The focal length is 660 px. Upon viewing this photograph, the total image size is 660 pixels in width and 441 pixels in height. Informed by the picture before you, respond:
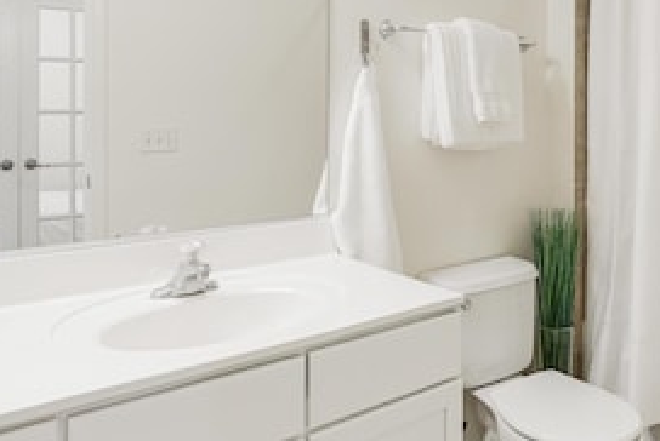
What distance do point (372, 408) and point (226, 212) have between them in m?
0.62

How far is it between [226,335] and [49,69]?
26.4 inches

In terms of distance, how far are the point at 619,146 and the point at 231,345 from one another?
150 cm

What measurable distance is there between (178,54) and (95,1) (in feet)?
0.67

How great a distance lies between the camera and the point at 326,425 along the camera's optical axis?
1.27 m

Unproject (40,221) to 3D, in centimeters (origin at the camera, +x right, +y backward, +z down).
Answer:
(-58, -149, -1)

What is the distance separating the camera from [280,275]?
1651mm

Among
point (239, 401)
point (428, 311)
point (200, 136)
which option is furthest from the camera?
point (200, 136)

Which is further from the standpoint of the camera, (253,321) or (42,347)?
(253,321)

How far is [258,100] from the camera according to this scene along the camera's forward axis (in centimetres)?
169

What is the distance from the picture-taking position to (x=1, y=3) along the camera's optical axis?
4.53 ft

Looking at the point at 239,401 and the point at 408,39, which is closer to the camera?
the point at 239,401

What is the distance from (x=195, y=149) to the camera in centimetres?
163

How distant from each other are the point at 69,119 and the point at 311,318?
67 cm

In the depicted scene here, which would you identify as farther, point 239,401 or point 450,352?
point 450,352

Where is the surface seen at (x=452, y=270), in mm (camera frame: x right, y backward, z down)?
(393, -2052, 148)

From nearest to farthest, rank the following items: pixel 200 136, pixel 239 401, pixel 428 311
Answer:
pixel 239 401, pixel 428 311, pixel 200 136

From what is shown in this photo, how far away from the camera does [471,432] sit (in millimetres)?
2295

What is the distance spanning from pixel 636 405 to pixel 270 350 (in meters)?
1.43

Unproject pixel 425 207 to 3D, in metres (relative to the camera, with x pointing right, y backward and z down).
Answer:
(0.31, -2.02, -0.05)

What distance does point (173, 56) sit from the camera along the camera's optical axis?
1569 millimetres

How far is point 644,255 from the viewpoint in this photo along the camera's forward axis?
1983 mm

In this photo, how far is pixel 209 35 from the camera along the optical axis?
5.25 ft
